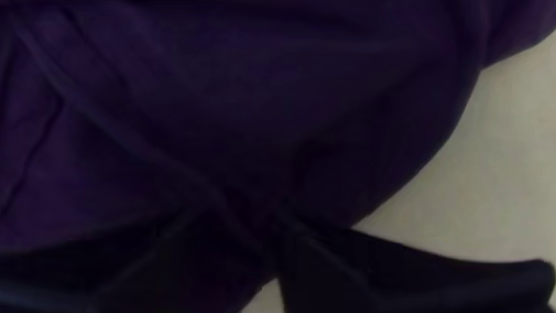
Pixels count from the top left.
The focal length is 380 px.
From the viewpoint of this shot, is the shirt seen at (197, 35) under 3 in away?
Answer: Nope
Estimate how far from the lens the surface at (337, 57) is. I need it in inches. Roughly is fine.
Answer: 5 in
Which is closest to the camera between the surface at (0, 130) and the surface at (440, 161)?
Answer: The surface at (0, 130)
